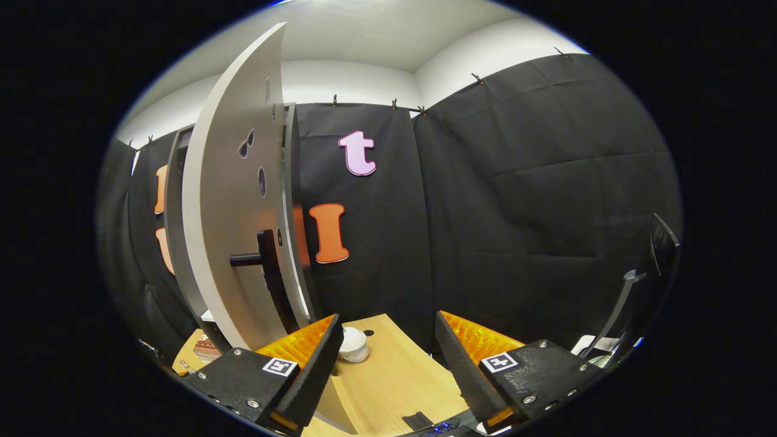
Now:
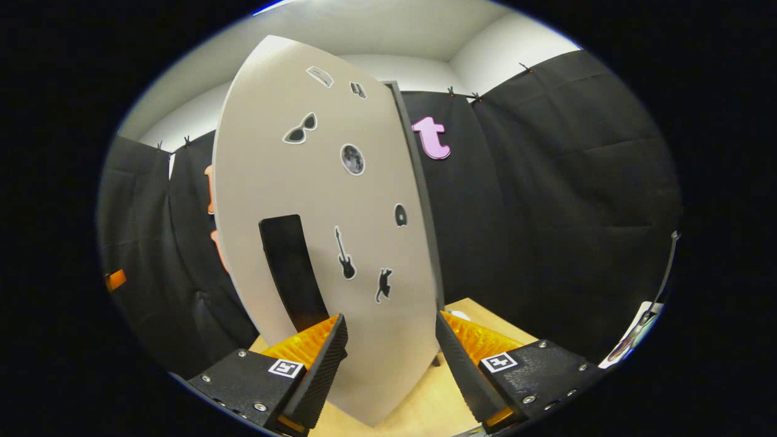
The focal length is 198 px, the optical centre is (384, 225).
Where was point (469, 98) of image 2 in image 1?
[413, 112]
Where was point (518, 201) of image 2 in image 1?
[443, 222]
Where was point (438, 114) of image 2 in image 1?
[371, 128]
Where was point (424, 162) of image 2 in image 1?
[341, 178]
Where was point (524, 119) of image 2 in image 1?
[460, 136]
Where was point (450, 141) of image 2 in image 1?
[378, 156]
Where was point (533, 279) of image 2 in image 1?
[456, 301]
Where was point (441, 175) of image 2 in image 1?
[362, 192]
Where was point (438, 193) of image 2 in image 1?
[356, 209]
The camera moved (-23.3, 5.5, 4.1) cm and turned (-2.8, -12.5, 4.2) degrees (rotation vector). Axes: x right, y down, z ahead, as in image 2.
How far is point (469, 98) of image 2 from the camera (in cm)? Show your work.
Match in image 1: (413, 112)
Lens distortion: too large to triangulate
Depth ≈ 108.4 cm
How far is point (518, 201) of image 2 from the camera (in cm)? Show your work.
Match in image 1: (443, 222)
Lens distortion: too large to triangulate
Depth ≈ 100.3 cm
